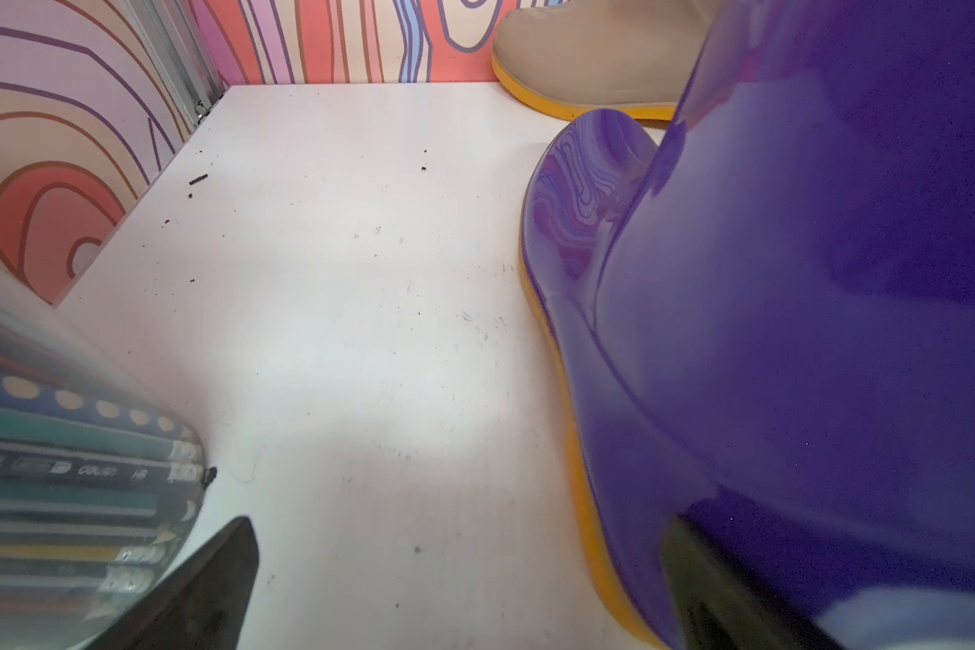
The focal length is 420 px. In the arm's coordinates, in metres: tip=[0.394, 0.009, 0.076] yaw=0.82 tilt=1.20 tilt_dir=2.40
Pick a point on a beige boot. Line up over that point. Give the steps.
Beige boot: at (607, 51)
Going straight down, the gripper lands at: (462, 597)
Offset right in the image ≈ 0.104 m
Offset up in the image ≈ 0.291 m
Image right, in the arm's axes = (cos(yaw), sin(yaw)) = (cos(0.82), sin(0.82)) = (0.682, 0.731)
Image up, in the arm's axes = (-sin(yaw), cos(yaw)) = (-0.731, 0.682)
Move = offset right × image right + offset up × image up = 0.104 × (0.682, 0.731) + 0.291 × (-0.731, 0.682) = (-0.142, 0.274) m
Goal = tip + move = (0.394, 0.009) + (-0.142, 0.274) = (0.252, 0.283) m
Distance to move = √((-0.142)² + 0.274²) = 0.309 m
Lined up before moving (within 0.02 m)? 0.309 ≥ 0.02, so no
